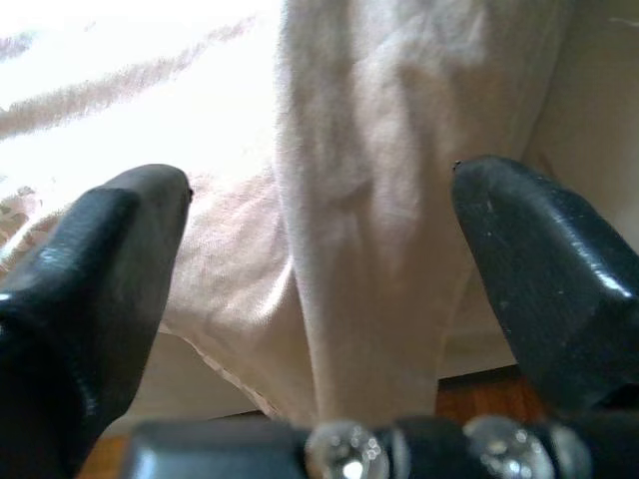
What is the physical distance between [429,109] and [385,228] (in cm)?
4.7

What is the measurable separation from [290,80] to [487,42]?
0.09 meters

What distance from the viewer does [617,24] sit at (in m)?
0.26

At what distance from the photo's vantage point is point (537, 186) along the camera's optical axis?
0.07 meters

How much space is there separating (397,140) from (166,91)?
3.48 inches

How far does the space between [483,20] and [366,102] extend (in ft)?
0.21

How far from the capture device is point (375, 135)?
13.9 centimetres

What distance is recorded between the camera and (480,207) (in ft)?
0.27

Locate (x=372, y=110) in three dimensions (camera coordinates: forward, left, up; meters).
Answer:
(0.139, -0.019, 0.043)

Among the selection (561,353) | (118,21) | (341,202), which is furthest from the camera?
(118,21)

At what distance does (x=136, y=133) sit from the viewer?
0.491 ft

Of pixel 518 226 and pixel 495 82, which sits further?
pixel 495 82

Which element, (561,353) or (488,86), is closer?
(561,353)

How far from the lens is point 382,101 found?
0.14 metres

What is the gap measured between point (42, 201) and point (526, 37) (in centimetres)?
21.7

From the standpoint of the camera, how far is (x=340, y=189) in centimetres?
13.5

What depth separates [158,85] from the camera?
0.15 m

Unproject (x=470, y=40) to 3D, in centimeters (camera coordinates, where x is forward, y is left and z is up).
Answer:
(15.4, -5.9, 7.5)

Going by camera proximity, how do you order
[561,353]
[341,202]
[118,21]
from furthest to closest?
1. [118,21]
2. [341,202]
3. [561,353]

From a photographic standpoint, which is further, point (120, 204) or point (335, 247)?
point (335, 247)

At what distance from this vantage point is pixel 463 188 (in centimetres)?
9.0

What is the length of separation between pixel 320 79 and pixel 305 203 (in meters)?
0.04

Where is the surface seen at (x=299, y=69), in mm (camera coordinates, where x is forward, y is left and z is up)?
(136, 7, 56)
